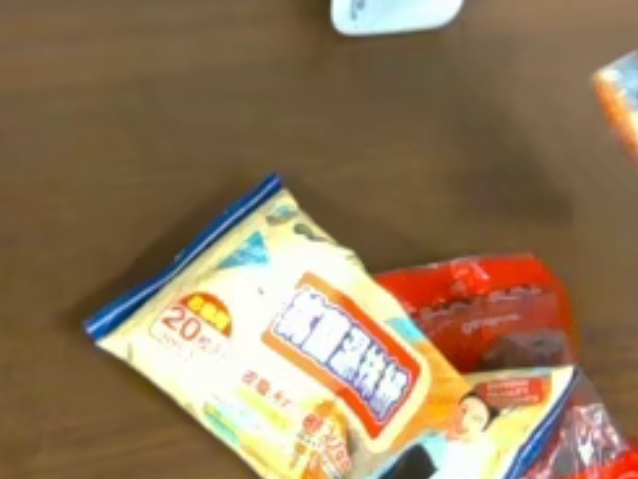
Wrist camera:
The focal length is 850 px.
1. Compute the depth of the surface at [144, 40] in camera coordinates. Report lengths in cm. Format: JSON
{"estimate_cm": 55.9}
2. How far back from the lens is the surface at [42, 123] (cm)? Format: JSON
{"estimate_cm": 51.2}
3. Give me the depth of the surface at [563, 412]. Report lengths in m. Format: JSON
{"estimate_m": 0.378}
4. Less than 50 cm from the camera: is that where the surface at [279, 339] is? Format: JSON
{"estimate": true}
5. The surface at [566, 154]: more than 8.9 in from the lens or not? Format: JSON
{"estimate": true}
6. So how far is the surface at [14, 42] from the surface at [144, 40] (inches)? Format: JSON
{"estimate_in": 3.3}
